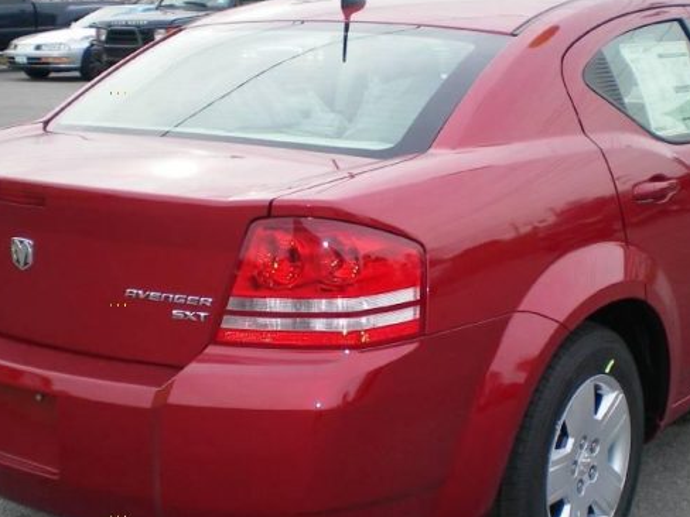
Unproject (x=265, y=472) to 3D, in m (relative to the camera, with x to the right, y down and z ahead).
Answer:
(-0.17, 0.47, 2.70)

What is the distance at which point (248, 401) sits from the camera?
2678mm

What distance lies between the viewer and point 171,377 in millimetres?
2781

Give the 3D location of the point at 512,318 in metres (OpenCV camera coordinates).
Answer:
(0.41, 0.15, 3.01)

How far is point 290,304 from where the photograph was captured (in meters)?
2.74

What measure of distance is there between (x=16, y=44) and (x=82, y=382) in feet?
62.8

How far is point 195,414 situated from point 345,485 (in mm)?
368

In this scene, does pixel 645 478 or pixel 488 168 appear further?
pixel 645 478

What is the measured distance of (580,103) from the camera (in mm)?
3539

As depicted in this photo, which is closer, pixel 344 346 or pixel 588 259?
pixel 344 346

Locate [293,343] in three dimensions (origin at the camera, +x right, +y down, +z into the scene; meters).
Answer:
(-0.11, 0.19, 2.74)

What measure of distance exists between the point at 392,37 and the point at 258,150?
2.43 ft

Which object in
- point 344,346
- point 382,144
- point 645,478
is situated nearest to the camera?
point 344,346

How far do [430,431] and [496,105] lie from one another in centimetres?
96

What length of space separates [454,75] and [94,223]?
113 centimetres

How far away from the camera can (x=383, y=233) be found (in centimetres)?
278

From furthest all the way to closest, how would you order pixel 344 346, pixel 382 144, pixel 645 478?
pixel 645 478
pixel 382 144
pixel 344 346

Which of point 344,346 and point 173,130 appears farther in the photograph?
point 173,130

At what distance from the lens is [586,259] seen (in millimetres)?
3257

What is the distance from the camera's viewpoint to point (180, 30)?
4.49 m

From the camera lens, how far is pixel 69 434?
2.86m

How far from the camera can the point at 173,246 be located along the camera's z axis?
2813 millimetres

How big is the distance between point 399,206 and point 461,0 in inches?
56.1
